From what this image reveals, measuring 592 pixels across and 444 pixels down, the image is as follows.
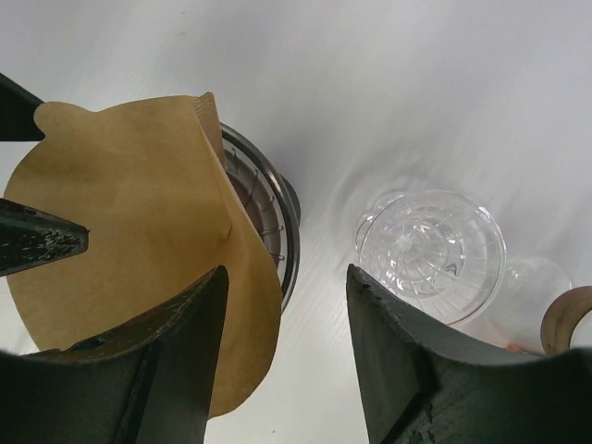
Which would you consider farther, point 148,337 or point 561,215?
point 561,215

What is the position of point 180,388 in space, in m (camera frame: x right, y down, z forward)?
(-0.027, 0.039, 0.086)

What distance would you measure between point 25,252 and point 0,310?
35.2 centimetres

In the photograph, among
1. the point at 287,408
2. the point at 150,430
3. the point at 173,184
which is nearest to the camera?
the point at 150,430

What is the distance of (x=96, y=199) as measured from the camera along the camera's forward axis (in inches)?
5.06

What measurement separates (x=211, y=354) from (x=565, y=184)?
359mm

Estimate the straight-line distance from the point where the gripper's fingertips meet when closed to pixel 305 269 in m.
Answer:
0.203

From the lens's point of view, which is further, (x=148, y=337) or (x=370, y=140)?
(x=370, y=140)

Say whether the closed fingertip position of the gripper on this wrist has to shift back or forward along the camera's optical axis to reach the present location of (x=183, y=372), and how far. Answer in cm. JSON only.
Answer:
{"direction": "back", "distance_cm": 6.1}

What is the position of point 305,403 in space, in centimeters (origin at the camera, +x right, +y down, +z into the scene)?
(1.0, 18.1, 36.5)

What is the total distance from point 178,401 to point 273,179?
0.282 feet

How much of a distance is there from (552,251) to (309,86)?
0.276 meters

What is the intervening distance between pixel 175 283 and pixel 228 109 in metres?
0.234

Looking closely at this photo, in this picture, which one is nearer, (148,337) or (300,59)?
(148,337)

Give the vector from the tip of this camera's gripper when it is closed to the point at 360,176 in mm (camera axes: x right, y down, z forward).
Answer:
(64, -66, 190)

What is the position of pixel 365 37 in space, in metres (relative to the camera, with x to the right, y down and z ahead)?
(0.063, -0.170, 0.326)

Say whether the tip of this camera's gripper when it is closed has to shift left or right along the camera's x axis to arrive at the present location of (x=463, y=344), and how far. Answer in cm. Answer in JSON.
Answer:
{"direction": "right", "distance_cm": 3.9}

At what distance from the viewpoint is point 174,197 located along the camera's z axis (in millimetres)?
132

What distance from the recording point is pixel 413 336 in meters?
0.080

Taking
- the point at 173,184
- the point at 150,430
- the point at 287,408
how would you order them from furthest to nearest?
the point at 287,408
the point at 173,184
the point at 150,430

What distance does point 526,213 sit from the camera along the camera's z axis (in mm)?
335

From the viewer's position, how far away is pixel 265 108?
33.7 cm

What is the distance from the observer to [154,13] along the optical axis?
0.332 meters

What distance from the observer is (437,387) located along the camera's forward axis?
0.194 ft

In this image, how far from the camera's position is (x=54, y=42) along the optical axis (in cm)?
33.9

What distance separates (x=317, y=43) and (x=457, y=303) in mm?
277

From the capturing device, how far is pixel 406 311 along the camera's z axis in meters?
0.098
